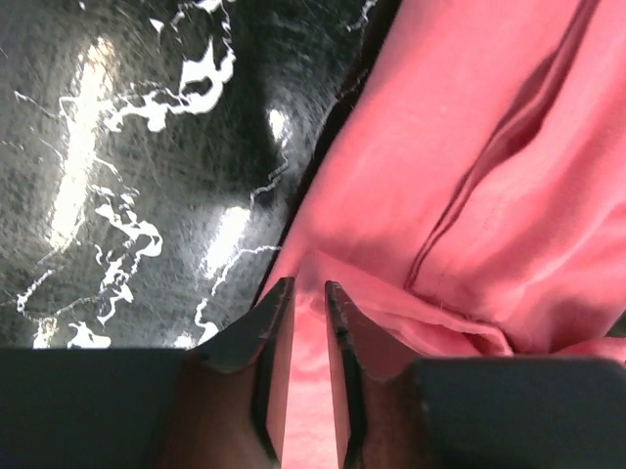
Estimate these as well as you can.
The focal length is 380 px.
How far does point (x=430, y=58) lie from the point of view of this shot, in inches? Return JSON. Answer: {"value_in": 5.8}
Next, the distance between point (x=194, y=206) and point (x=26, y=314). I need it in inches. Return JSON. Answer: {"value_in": 3.7}
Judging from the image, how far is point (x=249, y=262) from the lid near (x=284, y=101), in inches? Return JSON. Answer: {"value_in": null}
